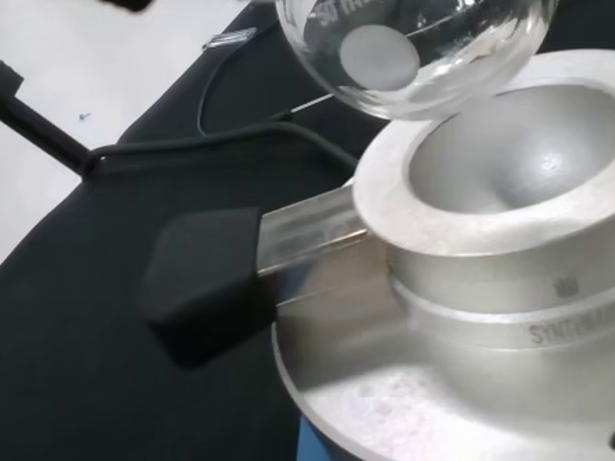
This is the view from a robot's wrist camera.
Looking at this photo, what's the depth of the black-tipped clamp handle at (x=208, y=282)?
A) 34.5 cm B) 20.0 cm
B)
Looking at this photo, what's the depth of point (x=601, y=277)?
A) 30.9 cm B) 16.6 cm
B)
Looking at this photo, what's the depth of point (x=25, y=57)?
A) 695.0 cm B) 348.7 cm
B)
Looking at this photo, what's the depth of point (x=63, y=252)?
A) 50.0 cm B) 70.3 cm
A)
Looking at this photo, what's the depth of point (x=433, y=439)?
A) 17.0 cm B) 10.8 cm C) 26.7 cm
A)
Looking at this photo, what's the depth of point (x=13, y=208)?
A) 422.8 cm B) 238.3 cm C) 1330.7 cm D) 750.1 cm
B)
